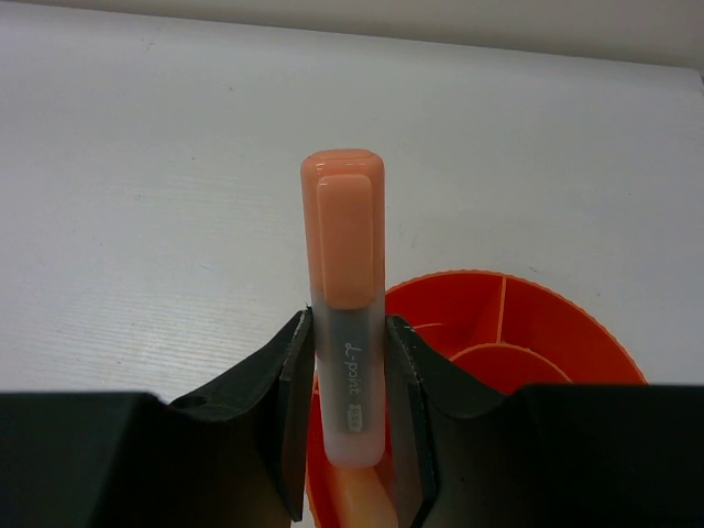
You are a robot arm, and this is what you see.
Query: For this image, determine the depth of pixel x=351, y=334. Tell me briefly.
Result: Pixel x=351, y=334 has a depth from the camera of 130 millimetres.
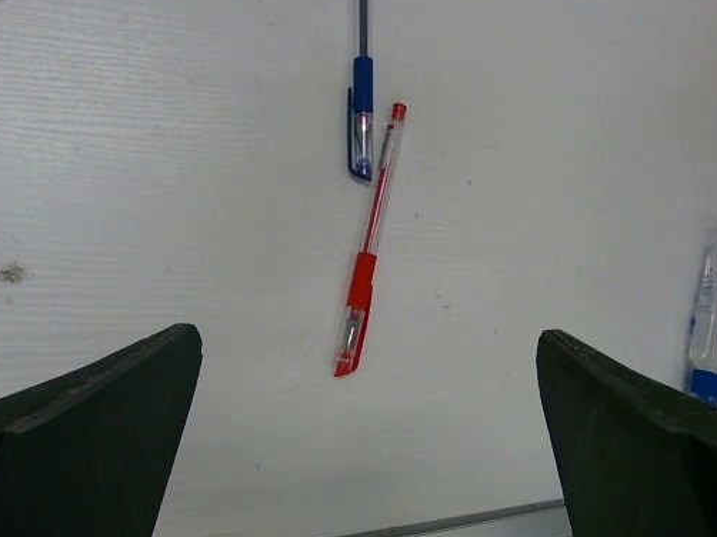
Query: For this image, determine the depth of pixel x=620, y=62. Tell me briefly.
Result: Pixel x=620, y=62 has a depth from the camera of 357 millimetres.
